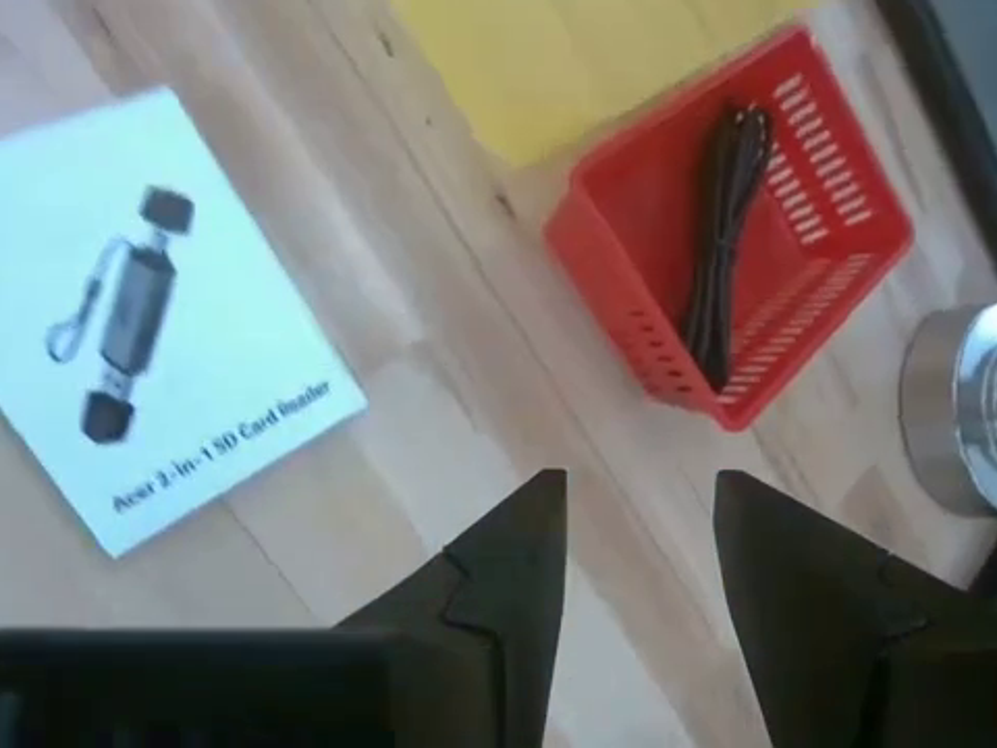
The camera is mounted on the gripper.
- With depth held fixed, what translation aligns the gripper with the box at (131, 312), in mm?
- Left: 141 millimetres and up: 5 millimetres.
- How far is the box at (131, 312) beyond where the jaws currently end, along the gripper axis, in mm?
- Roughly 93 millimetres.
